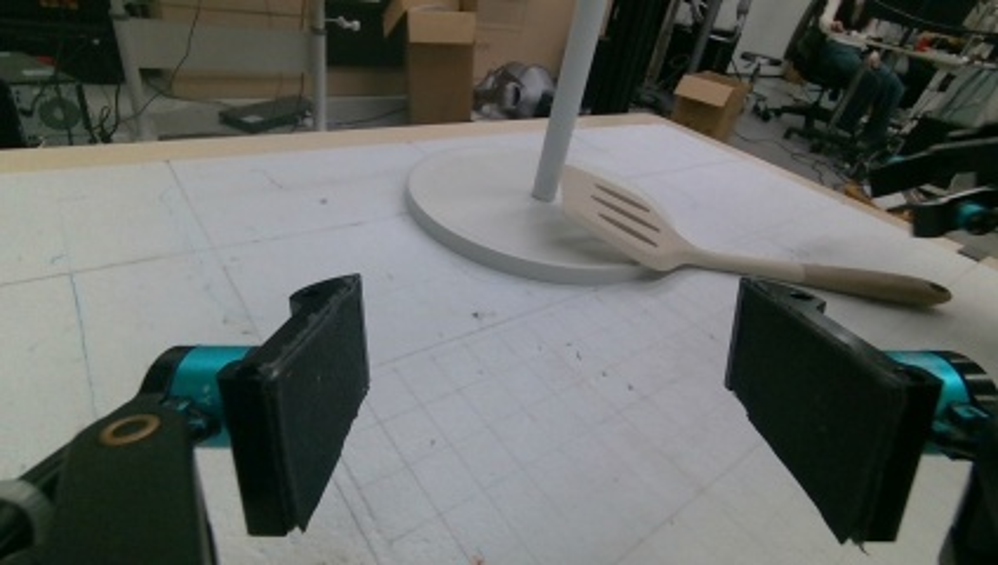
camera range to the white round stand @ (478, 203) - 37.3 cm
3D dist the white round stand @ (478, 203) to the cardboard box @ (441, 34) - 203.6 cm
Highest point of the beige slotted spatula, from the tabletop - 4.5 cm
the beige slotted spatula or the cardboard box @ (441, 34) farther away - the cardboard box
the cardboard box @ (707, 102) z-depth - 278.4 cm
